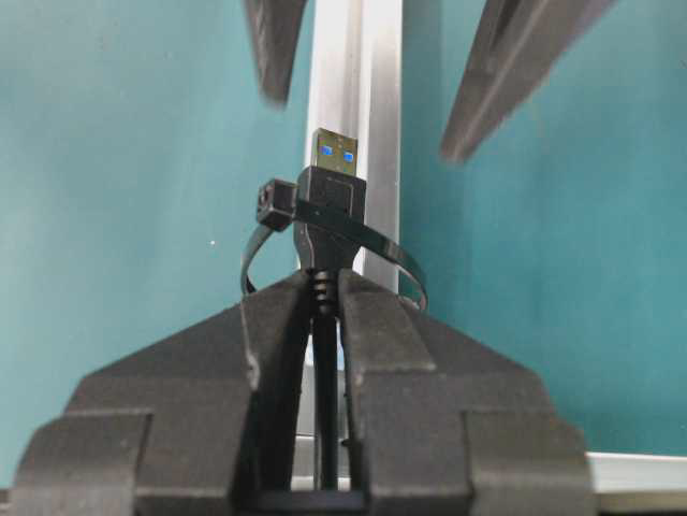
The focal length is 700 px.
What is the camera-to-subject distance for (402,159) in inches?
9.67

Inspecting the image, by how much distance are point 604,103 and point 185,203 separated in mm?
160

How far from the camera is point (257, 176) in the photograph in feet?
0.779

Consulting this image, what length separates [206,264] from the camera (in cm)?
22.4

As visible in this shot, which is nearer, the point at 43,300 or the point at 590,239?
the point at 43,300

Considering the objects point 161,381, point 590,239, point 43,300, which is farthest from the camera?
point 590,239

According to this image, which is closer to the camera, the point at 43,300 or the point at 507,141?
the point at 43,300

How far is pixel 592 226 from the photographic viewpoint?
0.242 m

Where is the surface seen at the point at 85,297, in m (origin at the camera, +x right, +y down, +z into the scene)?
(-0.079, 0.009, 0.216)

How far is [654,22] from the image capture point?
28.1cm

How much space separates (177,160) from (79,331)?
0.066 m

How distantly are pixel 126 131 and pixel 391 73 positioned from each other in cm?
9.3

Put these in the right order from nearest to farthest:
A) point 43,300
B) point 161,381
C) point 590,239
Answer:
point 161,381 → point 43,300 → point 590,239

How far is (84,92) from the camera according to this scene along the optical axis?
0.244 m

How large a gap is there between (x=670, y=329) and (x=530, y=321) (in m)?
0.047

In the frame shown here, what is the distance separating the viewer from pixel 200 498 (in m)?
0.064

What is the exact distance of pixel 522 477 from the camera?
0.067 metres

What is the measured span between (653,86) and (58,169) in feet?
0.723

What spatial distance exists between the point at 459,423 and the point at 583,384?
162 millimetres

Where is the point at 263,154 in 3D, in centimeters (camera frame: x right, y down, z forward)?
(-2.6, -3.9, 24.1)

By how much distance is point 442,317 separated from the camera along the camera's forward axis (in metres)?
0.224

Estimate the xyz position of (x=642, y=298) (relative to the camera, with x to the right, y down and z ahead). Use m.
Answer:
(0.102, 0.010, 0.234)
